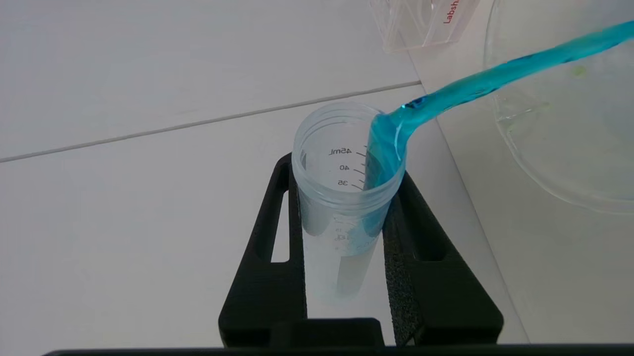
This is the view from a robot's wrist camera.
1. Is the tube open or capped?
The tube is open, with no cap on it.
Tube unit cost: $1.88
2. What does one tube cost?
$1.88 per tube
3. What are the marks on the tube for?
They are normally used to measure the volume of the contents.
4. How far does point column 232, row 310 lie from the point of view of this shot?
Approximately 6.9 cm.
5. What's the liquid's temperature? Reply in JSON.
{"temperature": null, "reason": "can't tell from the photo"}
